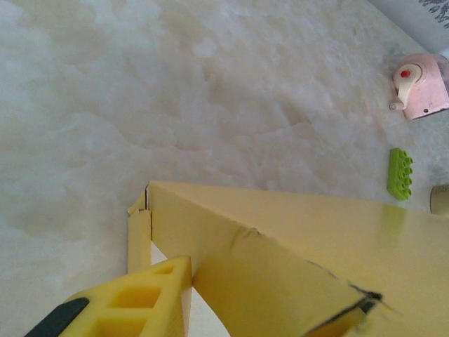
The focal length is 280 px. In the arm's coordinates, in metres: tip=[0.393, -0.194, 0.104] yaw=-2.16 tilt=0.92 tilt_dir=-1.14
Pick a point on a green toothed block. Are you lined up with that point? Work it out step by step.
Green toothed block: at (400, 170)
Going straight down, the gripper lands at: (136, 262)
Gap right in the image: about 0.319 m
Gap up in the image: about 0.109 m
Image right, in the arm's axes = (cos(yaw), sin(yaw)) = (cos(-2.16), sin(-2.16)) = (-0.556, -0.831)
Image up, in the arm's axes = (-sin(yaw), cos(yaw)) = (0.831, -0.556)
Move = gap right * image right + gap up * image up = 0.319 * (-0.556, -0.831) + 0.109 * (0.831, -0.556) = (-0.087, -0.326) m
Target = tip + move = (0.393, -0.194) + (-0.087, -0.326) = (0.306, -0.520) m
Length of the move = sqrt((-0.087)^2 + (-0.326)^2) = 0.337 m
Lined up (within 0.02 m)? 0.337 >= 0.02, so no
